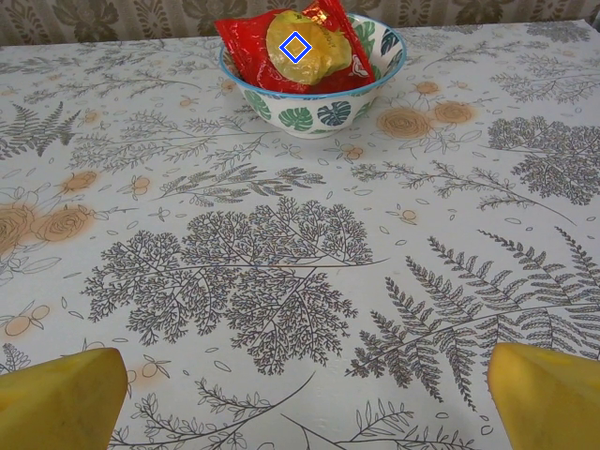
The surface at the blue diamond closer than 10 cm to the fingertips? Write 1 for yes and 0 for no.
0
